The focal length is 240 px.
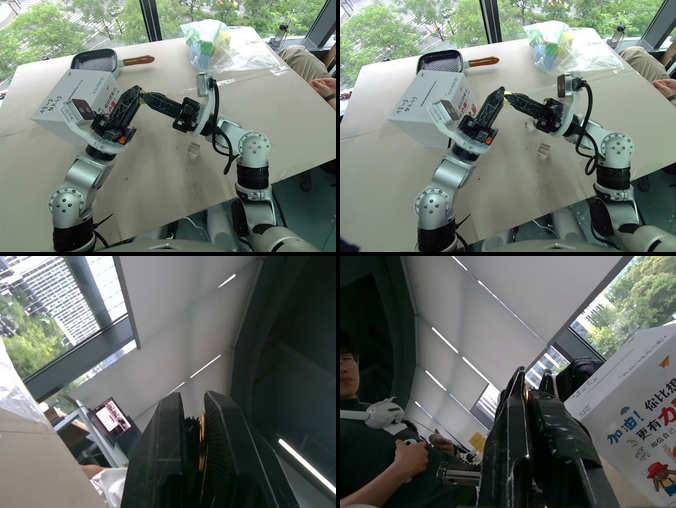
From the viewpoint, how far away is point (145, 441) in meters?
0.069

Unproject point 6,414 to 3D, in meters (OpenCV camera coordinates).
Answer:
(-0.312, 0.063, 0.454)

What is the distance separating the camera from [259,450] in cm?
6.3

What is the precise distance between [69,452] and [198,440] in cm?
69.5

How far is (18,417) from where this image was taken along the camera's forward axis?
487 mm

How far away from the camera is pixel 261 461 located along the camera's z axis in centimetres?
6.1

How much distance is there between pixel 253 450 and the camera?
0.062 metres

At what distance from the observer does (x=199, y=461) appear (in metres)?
0.078

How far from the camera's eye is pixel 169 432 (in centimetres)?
6.8

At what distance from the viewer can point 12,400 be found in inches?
19.46

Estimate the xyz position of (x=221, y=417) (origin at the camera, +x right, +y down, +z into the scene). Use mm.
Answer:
(16, 11, 72)

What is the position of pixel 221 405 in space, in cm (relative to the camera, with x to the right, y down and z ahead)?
(1.7, 0.8, 7.7)

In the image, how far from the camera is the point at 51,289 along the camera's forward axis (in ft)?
5.694
